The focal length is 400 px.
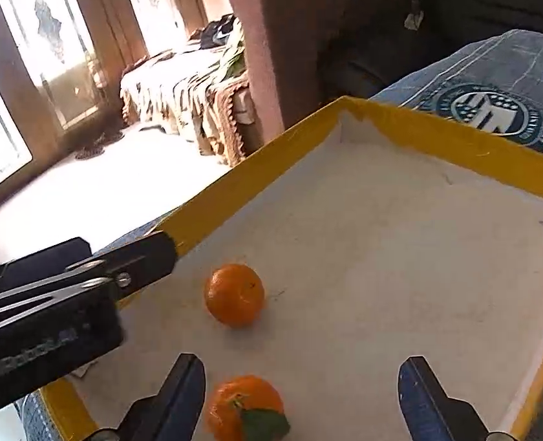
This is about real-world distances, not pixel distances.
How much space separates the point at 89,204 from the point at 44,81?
1209mm

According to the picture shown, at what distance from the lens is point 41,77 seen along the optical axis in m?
2.38

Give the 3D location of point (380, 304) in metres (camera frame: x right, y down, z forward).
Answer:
(0.062, 0.047, 0.218)

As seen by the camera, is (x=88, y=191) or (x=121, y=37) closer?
(x=88, y=191)

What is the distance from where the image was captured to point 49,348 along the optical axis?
0.285ft

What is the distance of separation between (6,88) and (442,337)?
3.00 metres

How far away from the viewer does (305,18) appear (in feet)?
4.06

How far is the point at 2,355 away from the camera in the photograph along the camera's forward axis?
2.98 inches

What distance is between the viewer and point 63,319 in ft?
0.30

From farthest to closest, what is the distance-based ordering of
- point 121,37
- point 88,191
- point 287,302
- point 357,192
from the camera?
1. point 121,37
2. point 88,191
3. point 357,192
4. point 287,302

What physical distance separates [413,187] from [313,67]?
120.2 centimetres

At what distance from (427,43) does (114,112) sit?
2372mm

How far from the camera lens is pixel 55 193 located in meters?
2.26

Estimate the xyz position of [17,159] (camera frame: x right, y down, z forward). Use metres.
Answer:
(-1.864, -0.489, 2.471)

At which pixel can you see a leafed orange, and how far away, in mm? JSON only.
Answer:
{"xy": [244, 414], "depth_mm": 159}

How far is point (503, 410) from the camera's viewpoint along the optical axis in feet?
0.50

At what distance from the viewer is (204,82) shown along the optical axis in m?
1.76
